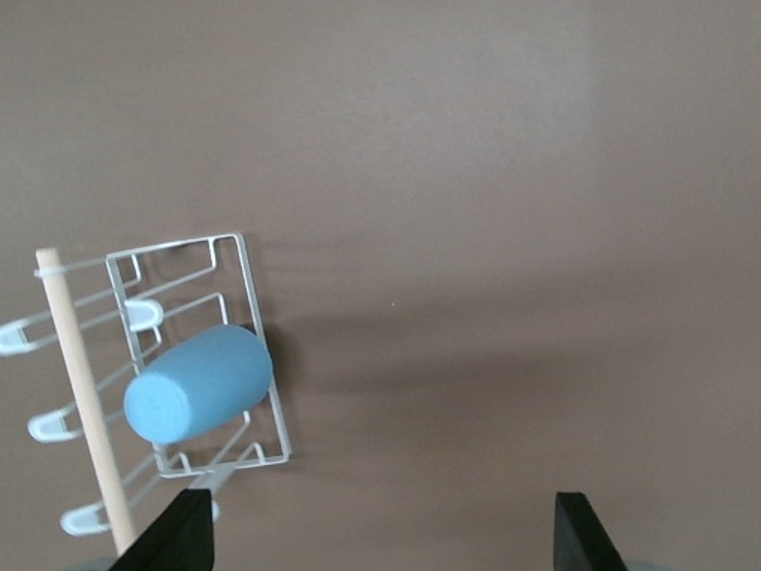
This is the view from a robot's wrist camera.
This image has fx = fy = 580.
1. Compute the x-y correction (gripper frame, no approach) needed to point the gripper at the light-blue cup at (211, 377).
left 0.15 metres / down 0.03 metres
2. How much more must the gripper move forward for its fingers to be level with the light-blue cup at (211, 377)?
around 0.26 metres
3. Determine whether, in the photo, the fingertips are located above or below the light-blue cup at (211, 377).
below
